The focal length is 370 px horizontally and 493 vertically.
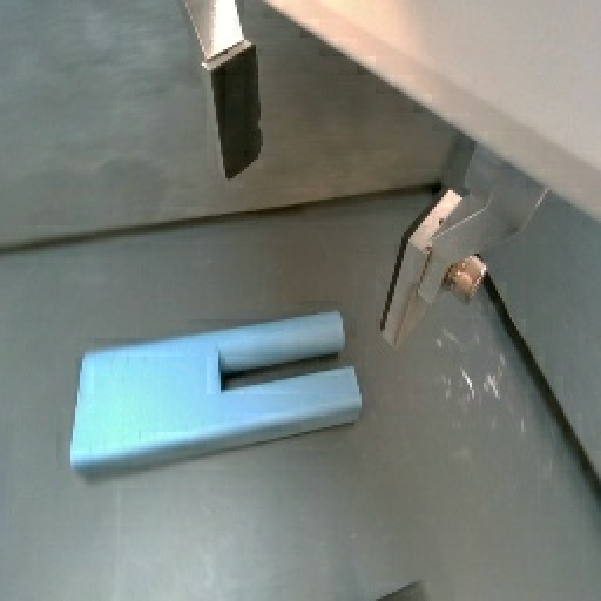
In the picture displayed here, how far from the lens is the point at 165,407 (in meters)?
0.192

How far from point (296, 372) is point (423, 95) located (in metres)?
0.167

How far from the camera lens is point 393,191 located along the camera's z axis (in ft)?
0.988

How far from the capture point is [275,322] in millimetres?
221

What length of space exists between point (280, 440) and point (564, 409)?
16.4 cm

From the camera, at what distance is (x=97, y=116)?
254 mm

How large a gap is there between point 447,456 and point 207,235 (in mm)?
197

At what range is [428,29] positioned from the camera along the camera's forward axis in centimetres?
6.9

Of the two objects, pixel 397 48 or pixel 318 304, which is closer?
pixel 397 48

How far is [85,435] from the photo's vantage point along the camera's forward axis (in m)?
0.183

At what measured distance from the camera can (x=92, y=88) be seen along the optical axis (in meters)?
0.251

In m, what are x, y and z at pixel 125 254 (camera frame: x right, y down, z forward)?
(-0.122, -0.025, 0.266)

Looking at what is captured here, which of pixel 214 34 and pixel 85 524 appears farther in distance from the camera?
pixel 85 524

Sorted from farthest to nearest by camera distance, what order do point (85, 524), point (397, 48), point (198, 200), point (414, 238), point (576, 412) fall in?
point (198, 200) > point (576, 412) > point (85, 524) > point (414, 238) > point (397, 48)

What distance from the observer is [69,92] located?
249 millimetres

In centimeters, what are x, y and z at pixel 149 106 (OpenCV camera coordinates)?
(-10.3, -10.3, 25.8)

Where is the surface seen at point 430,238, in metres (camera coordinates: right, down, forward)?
(0.041, -0.014, 0.108)

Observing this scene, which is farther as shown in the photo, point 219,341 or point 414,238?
point 219,341

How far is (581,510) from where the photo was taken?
7.67 inches

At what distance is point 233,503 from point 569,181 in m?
0.177

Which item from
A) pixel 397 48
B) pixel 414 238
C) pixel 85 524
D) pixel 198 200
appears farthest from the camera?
pixel 198 200

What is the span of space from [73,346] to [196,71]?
163mm

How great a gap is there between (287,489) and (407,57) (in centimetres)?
16.7
